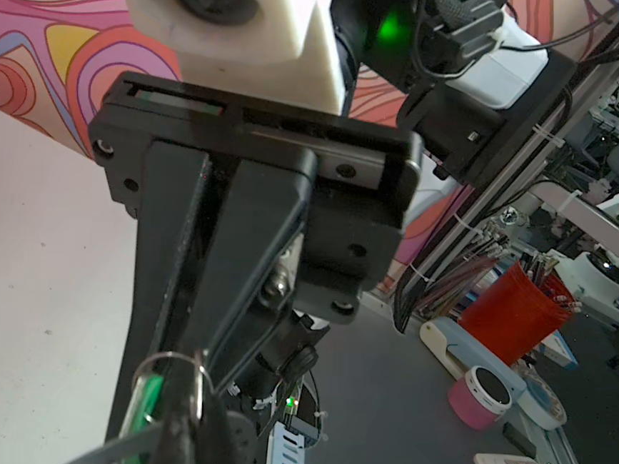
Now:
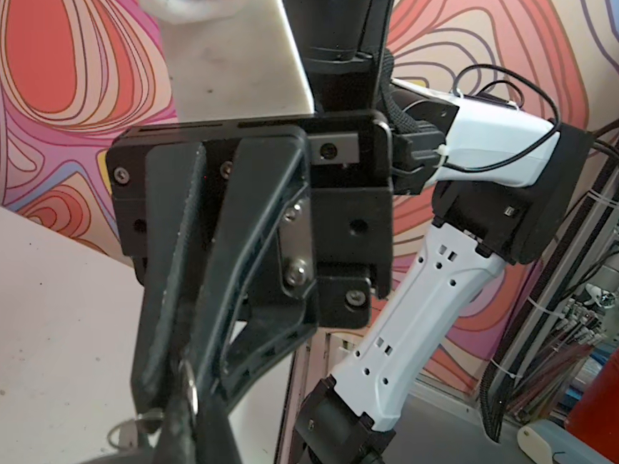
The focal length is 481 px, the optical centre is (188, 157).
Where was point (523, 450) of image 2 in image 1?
[423, 341]
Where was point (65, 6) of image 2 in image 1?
out of view
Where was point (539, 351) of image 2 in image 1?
[453, 260]
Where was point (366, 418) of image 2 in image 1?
[307, 319]
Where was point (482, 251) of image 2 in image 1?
[439, 173]
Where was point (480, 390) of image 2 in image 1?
[395, 289]
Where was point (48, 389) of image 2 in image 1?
out of view
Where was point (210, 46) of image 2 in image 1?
moved
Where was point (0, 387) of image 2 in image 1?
out of view
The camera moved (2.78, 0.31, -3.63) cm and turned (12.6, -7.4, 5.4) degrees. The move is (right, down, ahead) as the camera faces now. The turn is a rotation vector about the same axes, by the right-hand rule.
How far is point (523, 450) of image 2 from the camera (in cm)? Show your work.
In image 1: (423, 341)
Lens distortion: small, but non-square pixels can throw off triangulation
Depth ~ 69.6 cm
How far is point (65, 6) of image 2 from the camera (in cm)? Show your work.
In image 1: out of view, so can't triangulate
Depth ~ 83.4 cm
